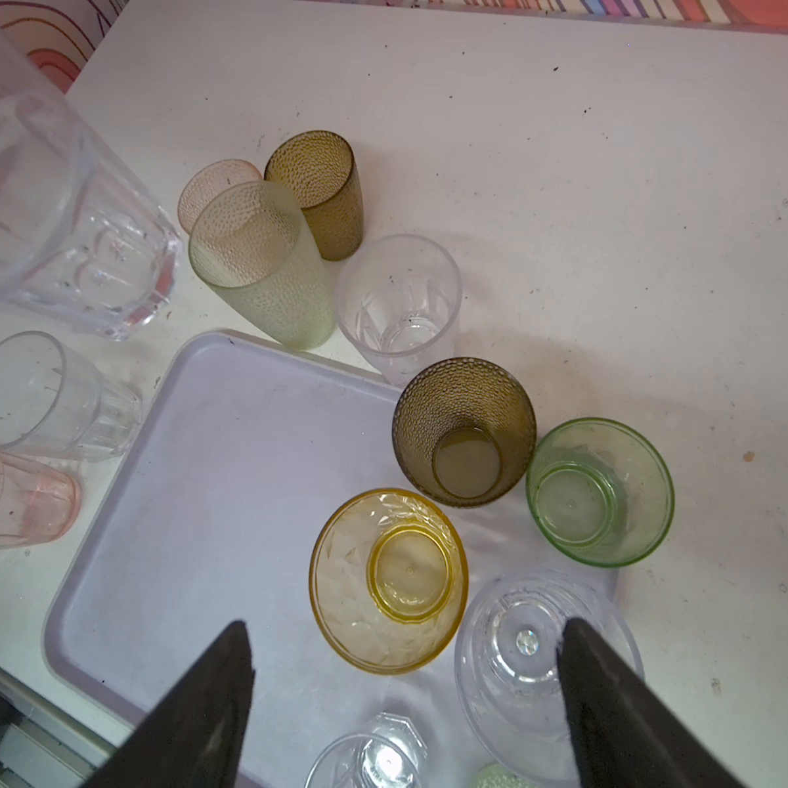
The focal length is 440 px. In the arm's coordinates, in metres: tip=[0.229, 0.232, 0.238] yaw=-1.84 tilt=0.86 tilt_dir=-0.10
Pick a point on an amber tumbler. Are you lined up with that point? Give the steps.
Amber tumbler: pixel (465, 428)
Where the gripper would land if lowered straight down: (445, 606)
Error right in the picture ≈ 0.014 m
Error up in the picture ≈ 0.110 m
Picture right, in the arm's axes = (cos(yaw), sin(yaw)) = (cos(-1.84), sin(-1.84)) = (-0.266, -0.964)
Picture up, in the arm's axes = (-sin(yaw), cos(yaw)) = (0.964, -0.266)
Move = error right × picture right + error up × picture up = 0.014 × (-0.266, -0.964) + 0.110 × (0.964, -0.266) = (0.102, -0.043) m
Target = tip + move = (0.229, 0.232) + (0.102, -0.043) = (0.331, 0.189) m
Distance to move = √(0.102² + (-0.043)²) = 0.111 m
Lined up (within 0.02 m)? 0.111 ≥ 0.02, so no
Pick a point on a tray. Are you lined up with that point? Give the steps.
Tray: pixel (264, 436)
Where the gripper would land if lowered straight down: (445, 606)
Error right in the picture ≈ -0.149 m
Error up in the picture ≈ 0.114 m
Picture right, in the arm's axes = (cos(yaw), sin(yaw)) = (cos(-1.84), sin(-1.84)) = (-0.266, -0.964)
Picture up, in the arm's axes = (-sin(yaw), cos(yaw)) = (0.964, -0.266)
Move = error right × picture right + error up × picture up = -0.149 × (-0.266, -0.964) + 0.114 × (0.964, -0.266) = (0.150, 0.113) m
Target = tip + move = (0.229, 0.232) + (0.150, 0.113) = (0.379, 0.345) m
Distance to move = √(0.150² + 0.113²) = 0.188 m
Lined up (within 0.02 m)? 0.188 ≥ 0.02, so no
